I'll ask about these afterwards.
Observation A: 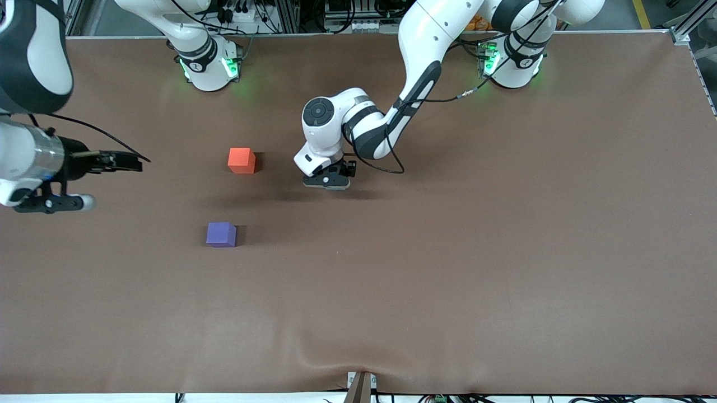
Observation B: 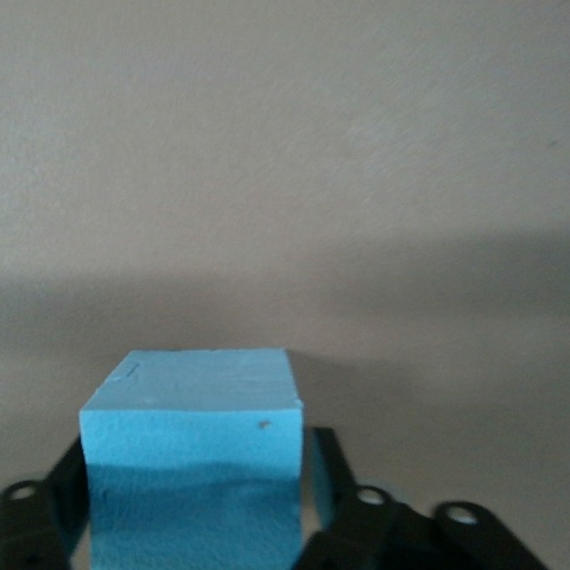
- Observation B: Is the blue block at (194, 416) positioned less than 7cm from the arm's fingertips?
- Yep.
